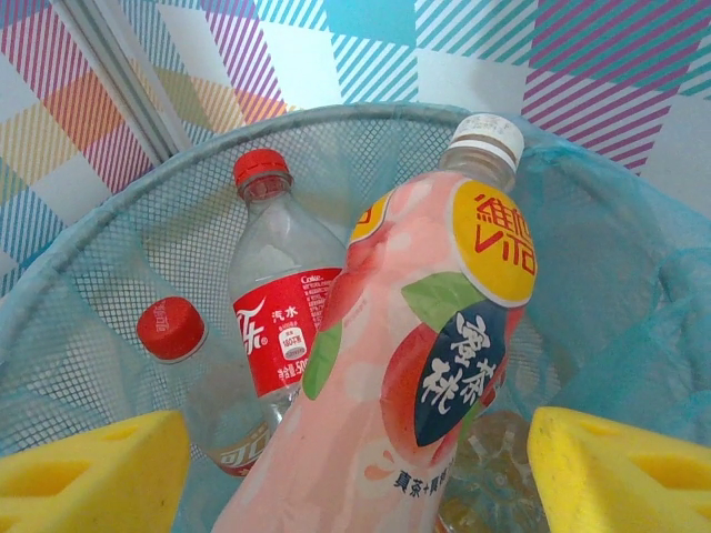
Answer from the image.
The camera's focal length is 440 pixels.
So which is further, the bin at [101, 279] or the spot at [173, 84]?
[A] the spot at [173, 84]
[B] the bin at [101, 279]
A
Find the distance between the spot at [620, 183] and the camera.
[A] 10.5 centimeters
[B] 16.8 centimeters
B
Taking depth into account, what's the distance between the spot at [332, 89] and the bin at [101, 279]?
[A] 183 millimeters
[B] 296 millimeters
B
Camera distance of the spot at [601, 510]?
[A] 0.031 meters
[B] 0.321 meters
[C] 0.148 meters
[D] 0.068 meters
D
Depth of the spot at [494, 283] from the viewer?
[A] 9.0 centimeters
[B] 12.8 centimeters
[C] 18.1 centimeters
B
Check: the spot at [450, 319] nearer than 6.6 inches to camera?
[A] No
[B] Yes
B
